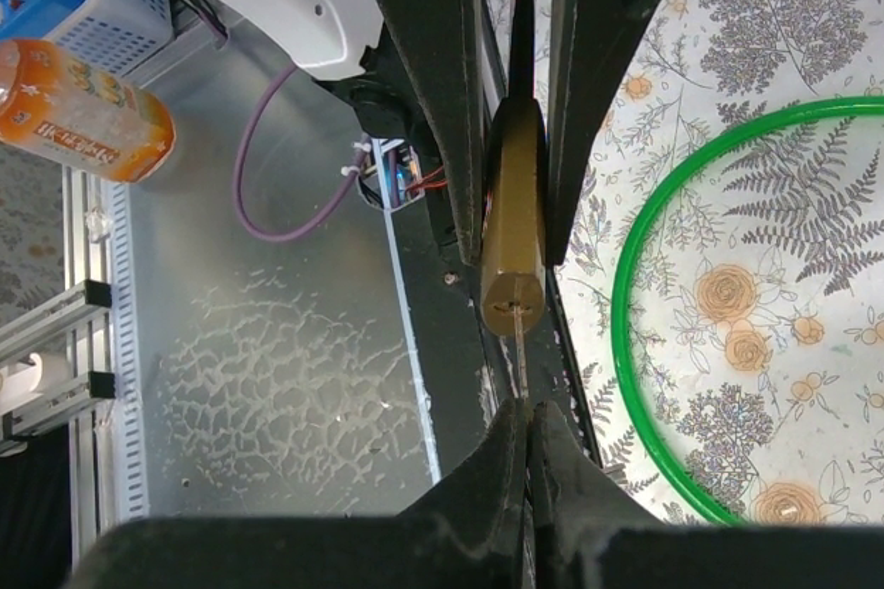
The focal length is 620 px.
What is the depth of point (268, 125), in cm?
61.9
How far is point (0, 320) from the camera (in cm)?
170.9
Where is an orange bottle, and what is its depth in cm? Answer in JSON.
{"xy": [55, 108], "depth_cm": 56.9}
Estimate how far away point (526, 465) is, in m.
0.104
